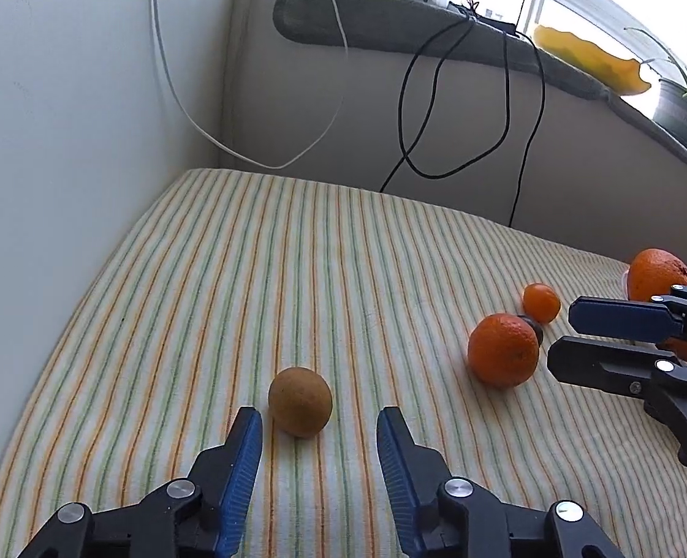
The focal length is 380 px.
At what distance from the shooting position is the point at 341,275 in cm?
22.7

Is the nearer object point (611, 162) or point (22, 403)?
point (22, 403)

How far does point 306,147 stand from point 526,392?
1.187 ft

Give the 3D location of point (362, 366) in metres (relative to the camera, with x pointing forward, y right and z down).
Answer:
(0.177, 0.009, 0.042)

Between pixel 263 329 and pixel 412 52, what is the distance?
361 mm

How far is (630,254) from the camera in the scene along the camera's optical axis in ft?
1.774

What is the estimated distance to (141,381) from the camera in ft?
0.466

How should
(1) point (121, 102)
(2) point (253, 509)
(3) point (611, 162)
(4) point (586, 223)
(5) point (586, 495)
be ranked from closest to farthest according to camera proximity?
1. (2) point (253, 509)
2. (5) point (586, 495)
3. (1) point (121, 102)
4. (3) point (611, 162)
5. (4) point (586, 223)

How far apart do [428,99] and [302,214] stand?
243 millimetres

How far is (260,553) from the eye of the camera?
0.099 metres

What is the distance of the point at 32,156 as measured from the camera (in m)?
0.107

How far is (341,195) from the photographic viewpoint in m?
0.308

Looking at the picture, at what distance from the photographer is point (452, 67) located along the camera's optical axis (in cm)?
37.4

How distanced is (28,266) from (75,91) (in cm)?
8.3

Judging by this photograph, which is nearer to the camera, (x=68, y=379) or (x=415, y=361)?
(x=68, y=379)

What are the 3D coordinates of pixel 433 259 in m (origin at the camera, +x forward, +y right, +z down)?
(0.264, 0.064, -0.015)

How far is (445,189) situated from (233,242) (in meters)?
0.326

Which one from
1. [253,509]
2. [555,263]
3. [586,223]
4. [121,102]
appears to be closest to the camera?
[253,509]

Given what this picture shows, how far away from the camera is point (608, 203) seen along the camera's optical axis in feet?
1.581

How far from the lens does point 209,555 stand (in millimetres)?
56

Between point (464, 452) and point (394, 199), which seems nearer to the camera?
point (464, 452)

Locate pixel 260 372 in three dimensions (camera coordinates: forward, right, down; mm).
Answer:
(162, -37, 41)

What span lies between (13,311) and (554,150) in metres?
0.566
